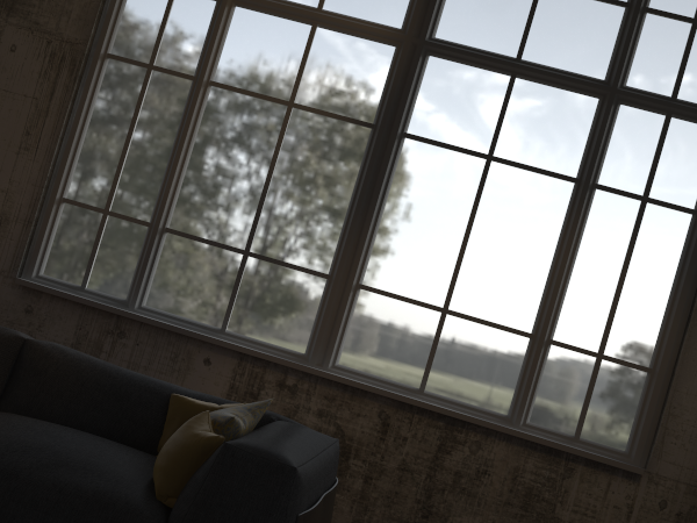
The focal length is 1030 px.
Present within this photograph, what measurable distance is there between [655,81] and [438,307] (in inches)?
78.6

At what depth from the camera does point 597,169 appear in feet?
21.9

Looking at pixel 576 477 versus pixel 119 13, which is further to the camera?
pixel 119 13

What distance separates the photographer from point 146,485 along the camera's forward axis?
3.51 meters

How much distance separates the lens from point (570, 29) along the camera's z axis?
6.79m

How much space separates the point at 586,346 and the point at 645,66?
1835 mm

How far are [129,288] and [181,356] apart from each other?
0.60m

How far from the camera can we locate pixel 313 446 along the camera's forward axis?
3882 millimetres

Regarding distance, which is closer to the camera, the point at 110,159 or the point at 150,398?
the point at 150,398

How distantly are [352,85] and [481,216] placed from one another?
1219 mm

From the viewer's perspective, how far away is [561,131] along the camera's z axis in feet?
22.1

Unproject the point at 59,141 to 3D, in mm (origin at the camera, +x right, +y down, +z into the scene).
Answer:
(-1967, -819, 6930)

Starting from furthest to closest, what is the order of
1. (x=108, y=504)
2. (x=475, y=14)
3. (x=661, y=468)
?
(x=475, y=14), (x=661, y=468), (x=108, y=504)

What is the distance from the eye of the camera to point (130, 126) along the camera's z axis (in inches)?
274

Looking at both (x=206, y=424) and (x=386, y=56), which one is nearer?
(x=206, y=424)

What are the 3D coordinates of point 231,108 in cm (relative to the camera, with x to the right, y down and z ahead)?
(-79, -103, 691)

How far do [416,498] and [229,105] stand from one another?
112 inches

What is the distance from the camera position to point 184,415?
4.04 metres

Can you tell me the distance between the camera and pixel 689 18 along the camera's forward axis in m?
6.73

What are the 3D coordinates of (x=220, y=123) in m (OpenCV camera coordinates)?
(-0.87, -0.93, 6.91)

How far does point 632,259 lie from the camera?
21.7 ft

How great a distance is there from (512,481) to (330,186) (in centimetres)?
222

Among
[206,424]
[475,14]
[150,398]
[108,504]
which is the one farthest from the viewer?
[475,14]
